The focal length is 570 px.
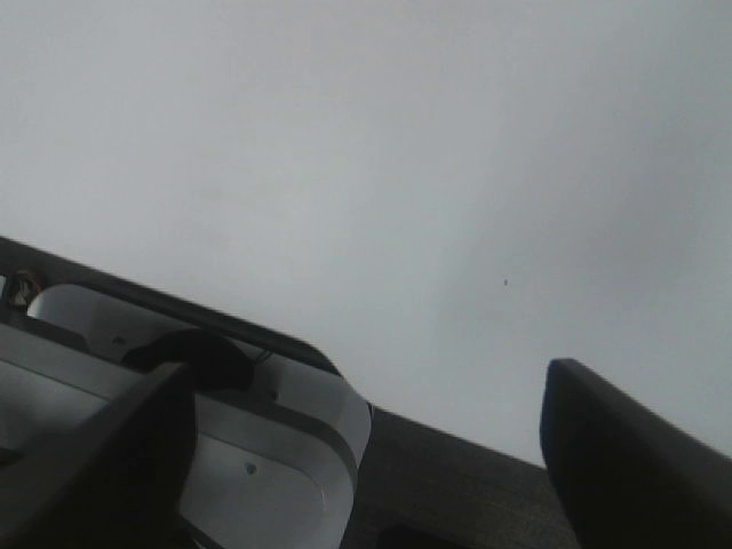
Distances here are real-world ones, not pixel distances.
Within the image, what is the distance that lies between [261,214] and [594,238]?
0.199 m

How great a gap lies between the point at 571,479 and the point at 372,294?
0.809 ft

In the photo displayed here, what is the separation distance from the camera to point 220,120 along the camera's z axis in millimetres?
355

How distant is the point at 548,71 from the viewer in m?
0.331

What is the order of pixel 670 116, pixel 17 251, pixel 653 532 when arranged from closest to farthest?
1. pixel 653 532
2. pixel 670 116
3. pixel 17 251

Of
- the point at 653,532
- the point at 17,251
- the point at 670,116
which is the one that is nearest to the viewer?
the point at 653,532

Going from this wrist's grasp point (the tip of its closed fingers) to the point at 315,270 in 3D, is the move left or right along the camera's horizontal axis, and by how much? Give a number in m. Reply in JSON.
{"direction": "left", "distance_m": 0.032}

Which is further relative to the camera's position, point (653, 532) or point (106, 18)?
point (106, 18)

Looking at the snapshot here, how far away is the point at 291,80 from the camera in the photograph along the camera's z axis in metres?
0.348

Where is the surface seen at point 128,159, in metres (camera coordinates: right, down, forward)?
(-0.150, -0.060, 0.363)

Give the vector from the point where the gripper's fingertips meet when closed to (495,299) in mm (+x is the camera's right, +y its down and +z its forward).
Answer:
(77, -5, 222)

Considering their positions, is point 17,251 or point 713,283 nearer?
point 713,283

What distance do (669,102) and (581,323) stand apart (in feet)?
0.439

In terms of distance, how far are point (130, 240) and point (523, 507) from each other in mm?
1205

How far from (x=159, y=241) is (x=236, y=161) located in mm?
71

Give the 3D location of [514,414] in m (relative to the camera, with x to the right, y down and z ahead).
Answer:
(0.089, 0.096, 0.346)

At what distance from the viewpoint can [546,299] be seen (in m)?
0.339

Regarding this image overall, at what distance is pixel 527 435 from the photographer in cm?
34.6

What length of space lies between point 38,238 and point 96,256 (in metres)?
0.041

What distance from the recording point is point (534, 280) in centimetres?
33.9

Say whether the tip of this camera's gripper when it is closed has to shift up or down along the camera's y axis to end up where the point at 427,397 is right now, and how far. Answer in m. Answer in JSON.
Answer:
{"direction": "down", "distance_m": 0.056}

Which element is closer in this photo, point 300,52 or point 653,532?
point 653,532

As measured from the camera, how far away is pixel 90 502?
0.078 metres

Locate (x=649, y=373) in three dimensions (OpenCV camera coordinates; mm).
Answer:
(164, 69, 335)

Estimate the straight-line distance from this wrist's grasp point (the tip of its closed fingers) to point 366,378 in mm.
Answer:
239

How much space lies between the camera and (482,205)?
34.0 centimetres

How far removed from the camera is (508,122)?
0.335 m
